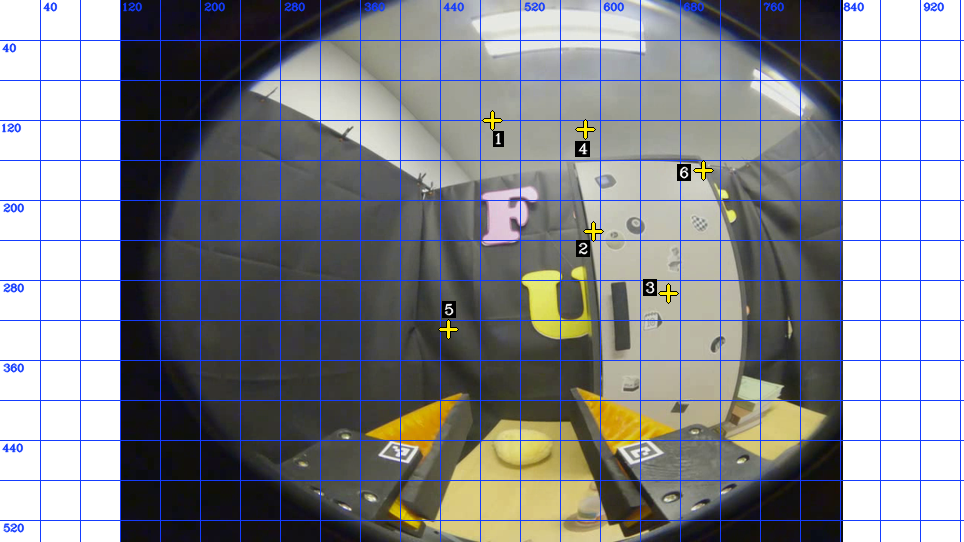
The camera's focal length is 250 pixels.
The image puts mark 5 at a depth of 105.3 cm.
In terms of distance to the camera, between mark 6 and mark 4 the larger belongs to mark 4.
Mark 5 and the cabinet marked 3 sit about 89.0 cm from each other.
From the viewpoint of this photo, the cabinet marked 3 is 38.7 cm away.
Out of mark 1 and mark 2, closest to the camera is mark 2.
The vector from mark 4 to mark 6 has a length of 209.1 cm.
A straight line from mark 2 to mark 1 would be 220.5 cm long.
